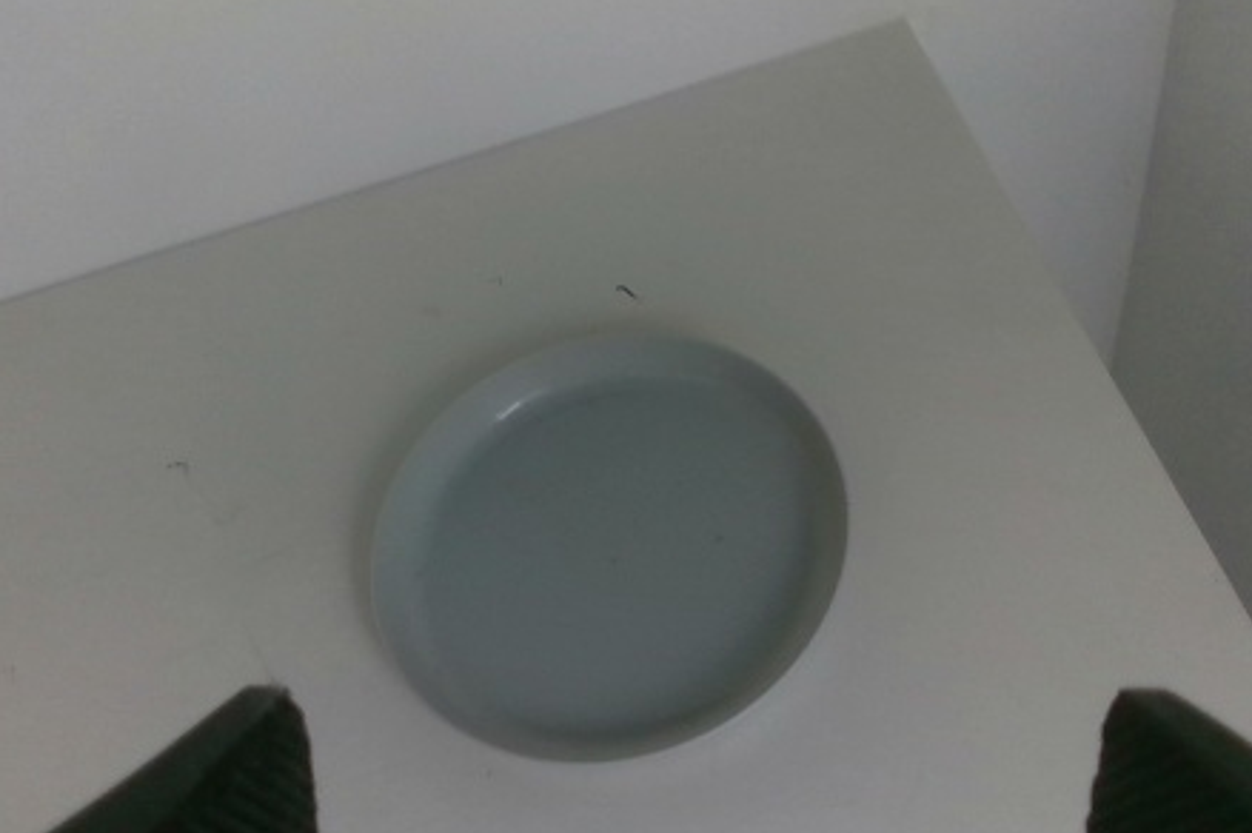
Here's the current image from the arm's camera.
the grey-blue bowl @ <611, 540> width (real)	18 centimetres
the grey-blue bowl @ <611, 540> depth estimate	50 centimetres
